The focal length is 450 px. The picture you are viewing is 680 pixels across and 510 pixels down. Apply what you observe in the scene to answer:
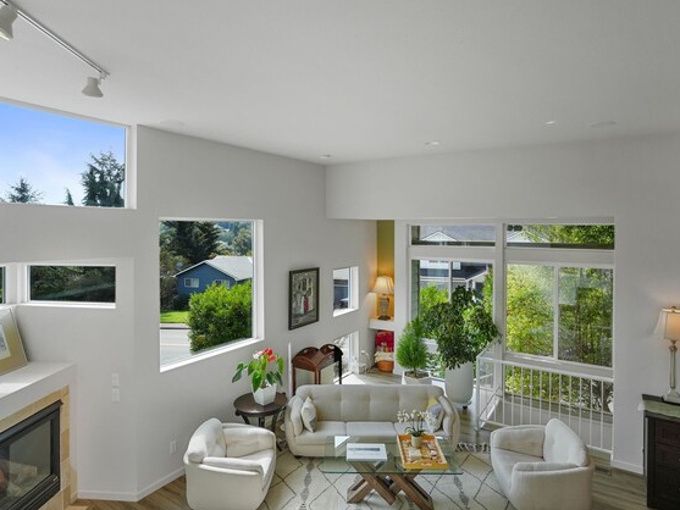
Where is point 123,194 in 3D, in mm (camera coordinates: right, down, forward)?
(-1994, -558, 4151)

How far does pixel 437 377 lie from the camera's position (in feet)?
23.8

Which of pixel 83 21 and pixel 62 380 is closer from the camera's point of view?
pixel 83 21

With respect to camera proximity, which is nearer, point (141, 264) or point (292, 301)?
point (141, 264)

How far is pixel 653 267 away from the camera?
456 centimetres

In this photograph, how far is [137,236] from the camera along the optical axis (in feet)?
13.6

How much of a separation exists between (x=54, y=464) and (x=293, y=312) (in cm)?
301

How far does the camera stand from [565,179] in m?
5.02

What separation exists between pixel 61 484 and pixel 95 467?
285 mm

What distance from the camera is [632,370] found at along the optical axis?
4681 mm

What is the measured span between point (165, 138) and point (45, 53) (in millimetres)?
1990

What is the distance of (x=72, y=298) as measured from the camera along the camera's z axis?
13.9ft

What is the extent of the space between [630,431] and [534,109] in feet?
11.6

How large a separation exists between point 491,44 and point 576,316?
176 inches

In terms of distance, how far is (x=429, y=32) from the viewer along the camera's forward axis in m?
2.17

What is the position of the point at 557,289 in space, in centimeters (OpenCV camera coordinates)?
(281, 45, 587)

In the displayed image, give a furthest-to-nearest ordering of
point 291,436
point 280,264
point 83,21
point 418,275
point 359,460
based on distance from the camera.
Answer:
point 418,275 → point 280,264 → point 291,436 → point 359,460 → point 83,21

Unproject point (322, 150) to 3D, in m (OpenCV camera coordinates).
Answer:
(-0.21, -1.26, 5.46)

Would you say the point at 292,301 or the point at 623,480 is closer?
the point at 623,480

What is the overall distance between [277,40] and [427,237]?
17.8ft

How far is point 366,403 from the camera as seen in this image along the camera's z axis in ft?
17.2

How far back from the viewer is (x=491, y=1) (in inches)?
73.9

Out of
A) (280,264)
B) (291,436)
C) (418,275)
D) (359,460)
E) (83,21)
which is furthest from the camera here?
(418,275)
